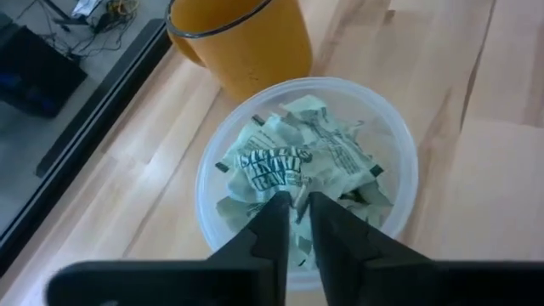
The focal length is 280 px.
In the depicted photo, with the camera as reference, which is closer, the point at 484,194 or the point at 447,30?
the point at 484,194

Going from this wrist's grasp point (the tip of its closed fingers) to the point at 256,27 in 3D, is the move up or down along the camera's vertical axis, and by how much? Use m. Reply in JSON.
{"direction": "up", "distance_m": 0.110}

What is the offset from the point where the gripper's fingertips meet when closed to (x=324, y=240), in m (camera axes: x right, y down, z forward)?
(0.005, 0.007, -0.025)

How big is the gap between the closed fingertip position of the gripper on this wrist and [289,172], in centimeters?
1.4

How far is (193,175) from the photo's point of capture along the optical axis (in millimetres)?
261

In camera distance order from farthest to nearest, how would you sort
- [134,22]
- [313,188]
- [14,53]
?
[134,22] → [14,53] → [313,188]

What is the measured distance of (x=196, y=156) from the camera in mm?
270

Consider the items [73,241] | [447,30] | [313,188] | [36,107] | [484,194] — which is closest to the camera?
[313,188]

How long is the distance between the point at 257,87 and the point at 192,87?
0.370 ft

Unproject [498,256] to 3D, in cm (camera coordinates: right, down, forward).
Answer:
(12.7, 5.7, 15.5)

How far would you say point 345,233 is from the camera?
71mm

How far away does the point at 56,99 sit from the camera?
210.7cm

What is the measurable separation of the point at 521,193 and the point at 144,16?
2851 millimetres

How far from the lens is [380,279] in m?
0.051

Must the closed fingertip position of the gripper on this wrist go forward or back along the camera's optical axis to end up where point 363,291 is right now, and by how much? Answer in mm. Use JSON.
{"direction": "back", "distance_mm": 51}

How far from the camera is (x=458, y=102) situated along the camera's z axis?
204 millimetres

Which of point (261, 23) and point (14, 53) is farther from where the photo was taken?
point (14, 53)

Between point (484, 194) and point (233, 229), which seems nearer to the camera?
point (233, 229)

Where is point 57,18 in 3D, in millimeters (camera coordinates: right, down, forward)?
(-2070, -1308, 2598)

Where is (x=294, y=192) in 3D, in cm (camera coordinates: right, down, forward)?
(0.8, 1.5, 11.4)

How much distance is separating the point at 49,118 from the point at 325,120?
8.930ft

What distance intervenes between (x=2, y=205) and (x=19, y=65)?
970 mm

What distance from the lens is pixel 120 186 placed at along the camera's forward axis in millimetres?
289

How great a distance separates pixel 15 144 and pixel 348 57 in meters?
2.827

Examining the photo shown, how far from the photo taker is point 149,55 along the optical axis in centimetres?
36.6

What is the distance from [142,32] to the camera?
227.1cm

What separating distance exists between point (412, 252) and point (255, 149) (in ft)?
0.262
